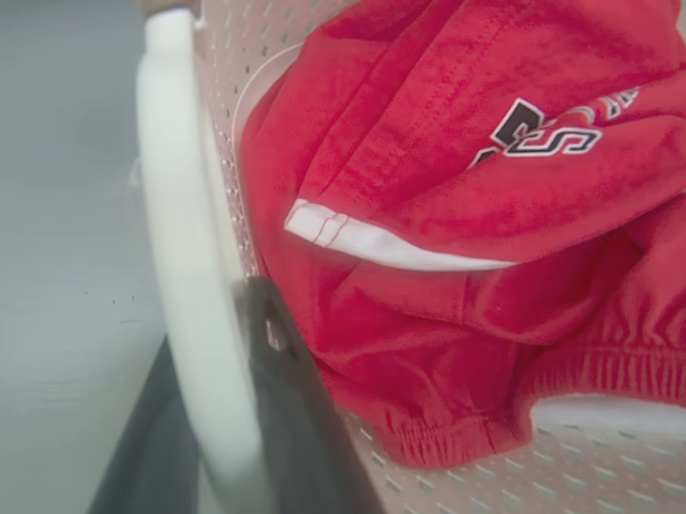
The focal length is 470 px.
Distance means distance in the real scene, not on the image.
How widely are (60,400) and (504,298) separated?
8.18 inches

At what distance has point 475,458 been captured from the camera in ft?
0.644

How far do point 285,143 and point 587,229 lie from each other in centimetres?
10.6

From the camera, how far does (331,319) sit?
7.46 inches

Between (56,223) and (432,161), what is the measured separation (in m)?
0.176

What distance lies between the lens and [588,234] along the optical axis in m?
0.163

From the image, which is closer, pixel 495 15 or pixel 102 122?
pixel 495 15

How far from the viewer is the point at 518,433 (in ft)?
0.645

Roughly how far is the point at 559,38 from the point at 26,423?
0.919 ft

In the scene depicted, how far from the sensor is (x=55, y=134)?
0.210 metres

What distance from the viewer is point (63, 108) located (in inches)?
8.30

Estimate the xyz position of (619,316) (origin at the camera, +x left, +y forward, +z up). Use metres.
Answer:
(-0.084, 0.164, -0.018)

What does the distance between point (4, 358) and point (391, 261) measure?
0.193m

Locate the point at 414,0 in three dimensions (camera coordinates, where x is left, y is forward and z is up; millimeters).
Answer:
(-27, 192, 100)

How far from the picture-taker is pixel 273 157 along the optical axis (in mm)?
186

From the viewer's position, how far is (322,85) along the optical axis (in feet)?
0.622

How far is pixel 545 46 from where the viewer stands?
0.172 meters

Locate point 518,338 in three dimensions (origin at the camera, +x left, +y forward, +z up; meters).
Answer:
(-0.061, 0.183, -0.029)

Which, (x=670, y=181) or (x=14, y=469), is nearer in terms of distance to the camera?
(x=670, y=181)

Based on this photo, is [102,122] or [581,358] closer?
[581,358]

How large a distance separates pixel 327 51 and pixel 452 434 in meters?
0.158
